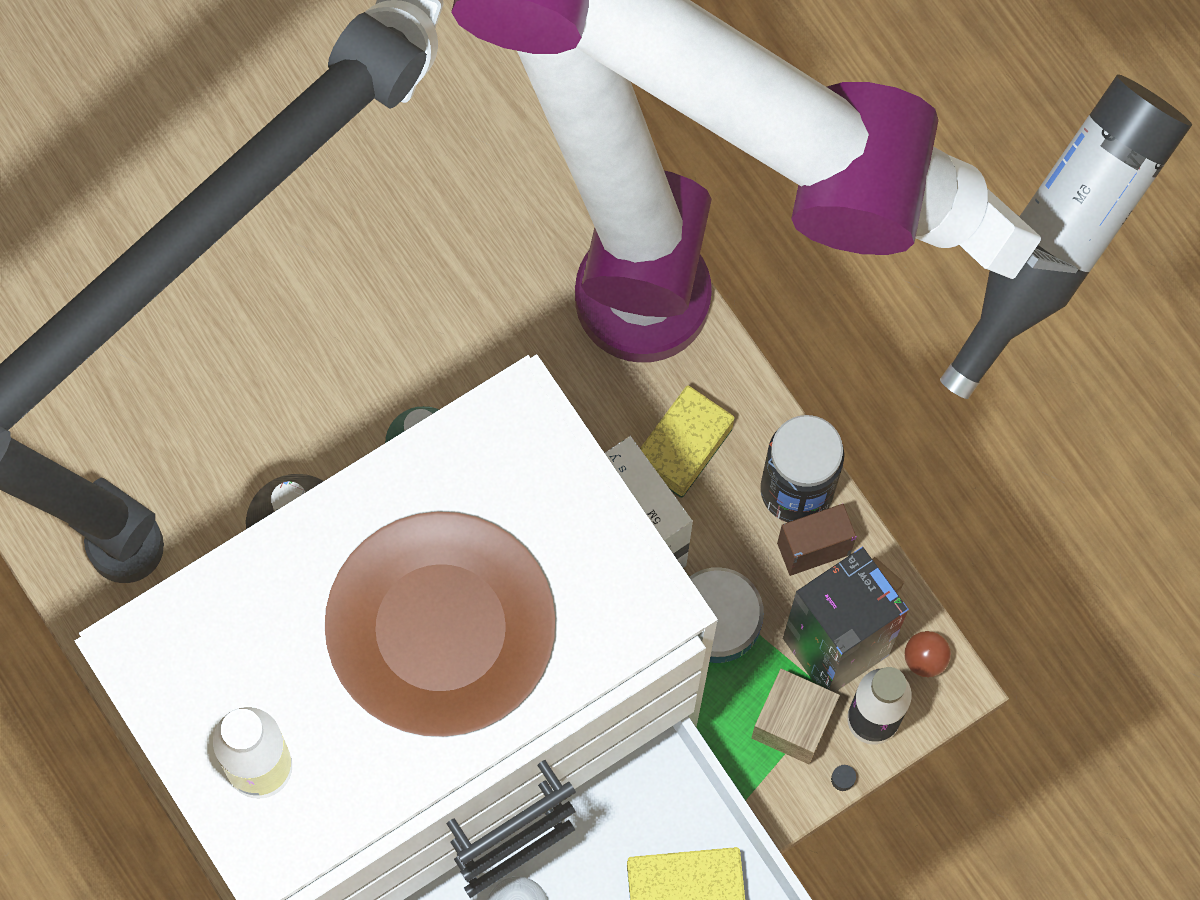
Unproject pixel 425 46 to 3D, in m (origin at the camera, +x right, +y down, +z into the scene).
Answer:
(-0.143, -0.330, 2.673)

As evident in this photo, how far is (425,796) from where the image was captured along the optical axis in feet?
8.32

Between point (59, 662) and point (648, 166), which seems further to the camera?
point (59, 662)

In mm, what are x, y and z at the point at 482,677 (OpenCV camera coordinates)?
(-92, 178, 2559)

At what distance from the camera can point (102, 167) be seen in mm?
3171

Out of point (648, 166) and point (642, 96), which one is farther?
point (642, 96)

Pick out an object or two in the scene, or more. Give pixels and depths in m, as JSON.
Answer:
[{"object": "cap", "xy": [843, 777], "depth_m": 2.996}, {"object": "plate", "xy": [439, 624], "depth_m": 2.571}]

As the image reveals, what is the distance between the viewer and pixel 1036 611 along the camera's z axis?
4.00m

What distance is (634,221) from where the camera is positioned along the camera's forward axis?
2841mm

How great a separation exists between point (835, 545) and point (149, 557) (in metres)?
0.64

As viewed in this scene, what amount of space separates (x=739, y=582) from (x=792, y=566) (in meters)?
0.05

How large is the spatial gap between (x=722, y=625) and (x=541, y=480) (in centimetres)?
45.8

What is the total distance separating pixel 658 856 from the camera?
285.1cm

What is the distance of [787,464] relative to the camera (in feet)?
9.67

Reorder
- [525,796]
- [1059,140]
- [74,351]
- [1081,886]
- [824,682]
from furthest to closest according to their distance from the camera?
[1059,140] > [1081,886] > [824,682] > [525,796] > [74,351]

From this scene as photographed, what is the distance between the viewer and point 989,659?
3978 millimetres

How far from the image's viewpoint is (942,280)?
161.94 inches

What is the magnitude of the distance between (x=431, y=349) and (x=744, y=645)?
1.374 ft
